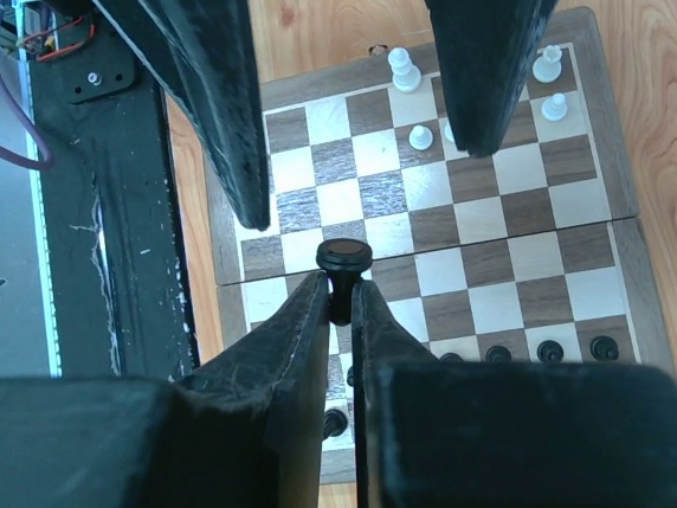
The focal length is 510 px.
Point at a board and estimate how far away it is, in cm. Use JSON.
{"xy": [501, 233], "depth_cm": 33.1}
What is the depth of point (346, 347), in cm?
34.6
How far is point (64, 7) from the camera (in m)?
0.42
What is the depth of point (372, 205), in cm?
35.1
